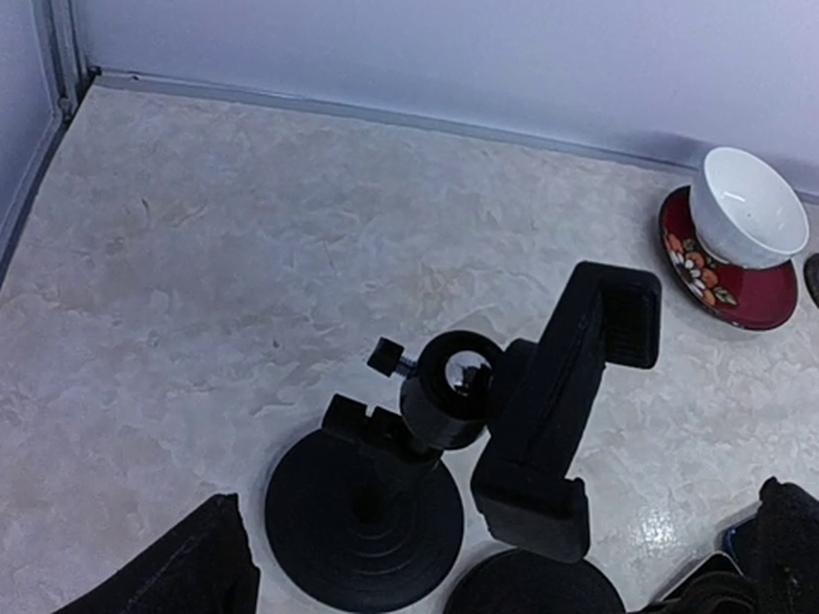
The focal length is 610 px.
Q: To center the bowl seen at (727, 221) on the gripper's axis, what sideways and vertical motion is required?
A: 188 mm right, 110 mm down
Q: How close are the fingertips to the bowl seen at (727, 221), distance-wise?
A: 419 mm
